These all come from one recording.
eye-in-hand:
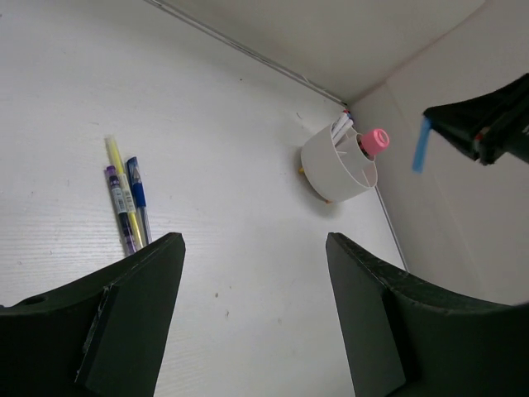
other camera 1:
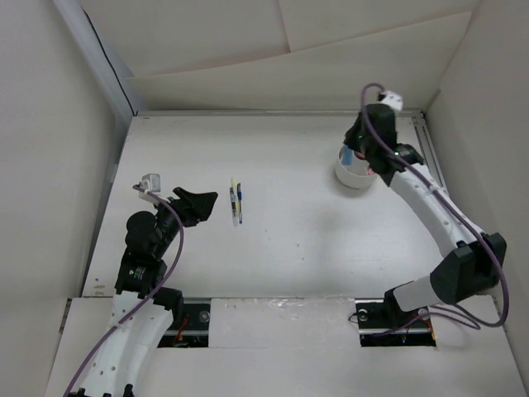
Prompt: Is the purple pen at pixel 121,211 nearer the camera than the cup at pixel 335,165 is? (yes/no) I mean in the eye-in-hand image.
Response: yes

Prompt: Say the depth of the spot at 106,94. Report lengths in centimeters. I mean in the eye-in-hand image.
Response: about 40 cm

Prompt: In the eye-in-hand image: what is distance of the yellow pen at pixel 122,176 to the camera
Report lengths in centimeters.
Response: about 37 cm

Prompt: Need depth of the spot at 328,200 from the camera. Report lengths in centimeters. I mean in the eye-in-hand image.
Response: about 66 cm

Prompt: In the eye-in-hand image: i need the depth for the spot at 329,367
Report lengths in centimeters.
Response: about 48 cm

